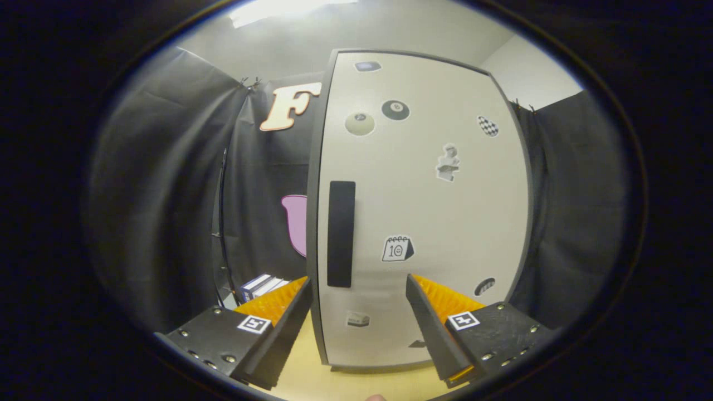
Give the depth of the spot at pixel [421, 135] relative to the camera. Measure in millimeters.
223 millimeters
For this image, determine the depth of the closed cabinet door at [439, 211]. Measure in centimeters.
22.4 centimeters
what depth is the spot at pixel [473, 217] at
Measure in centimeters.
22.3 centimeters
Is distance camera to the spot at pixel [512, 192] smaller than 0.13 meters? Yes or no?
no
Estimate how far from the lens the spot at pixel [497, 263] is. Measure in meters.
0.223 meters
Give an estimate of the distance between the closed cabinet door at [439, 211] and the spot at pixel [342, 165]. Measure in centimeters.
14.4 centimeters
